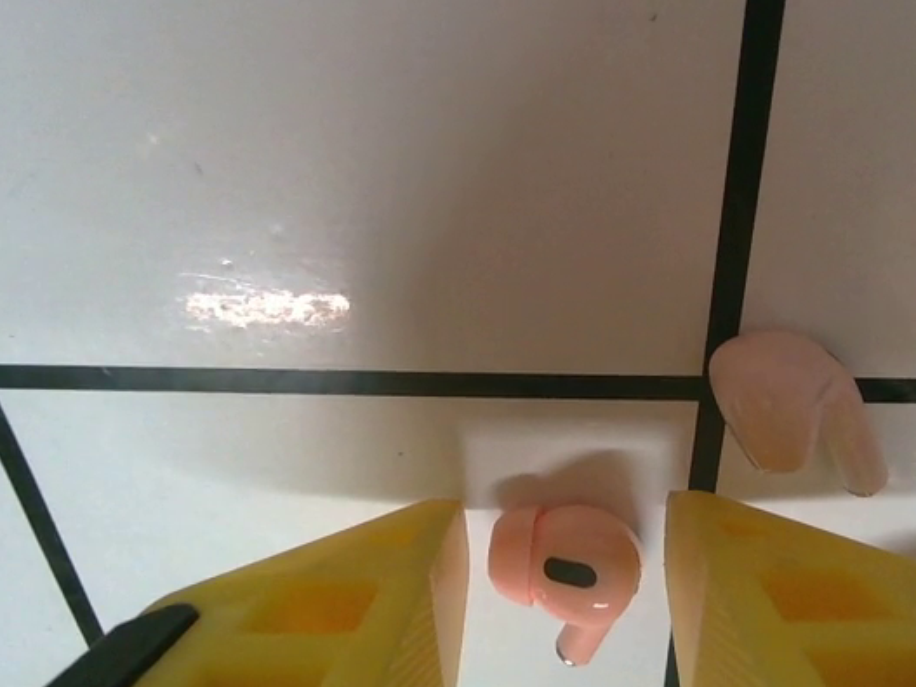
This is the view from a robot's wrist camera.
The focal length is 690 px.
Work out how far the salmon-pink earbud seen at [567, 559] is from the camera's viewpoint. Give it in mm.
Somewhere near 93 millimetres.
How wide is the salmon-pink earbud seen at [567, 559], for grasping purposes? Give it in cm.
Somewhere near 2.0 centimetres.
